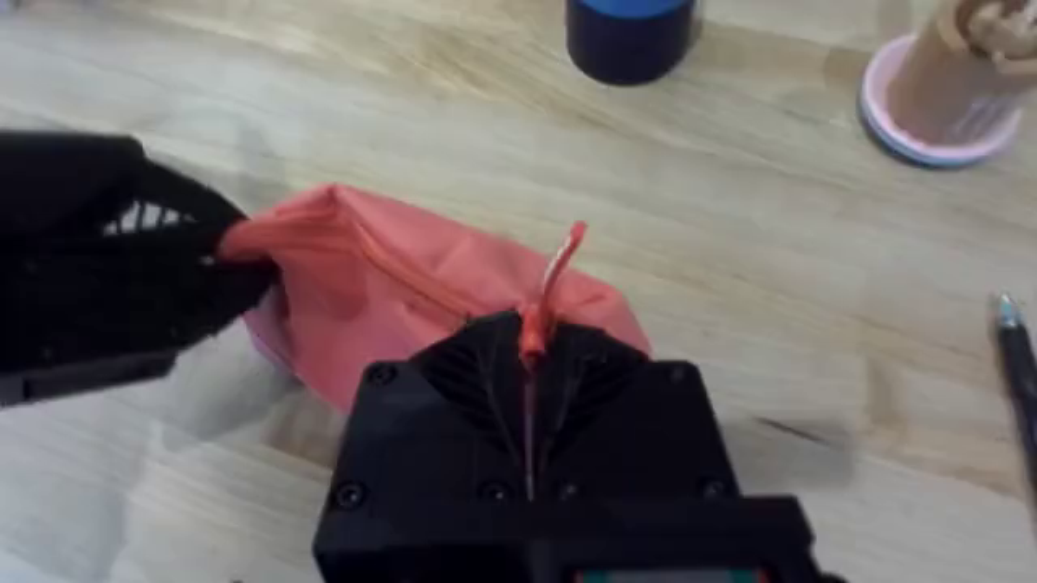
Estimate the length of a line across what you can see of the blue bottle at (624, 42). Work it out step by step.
Actual span ≈ 7.3 cm
Endpoints: (566, 42), (691, 42)
Apparent span = 691 - 566 = 125 px
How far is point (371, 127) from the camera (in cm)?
36.5
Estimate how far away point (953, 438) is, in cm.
28.2
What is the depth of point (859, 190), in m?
0.326
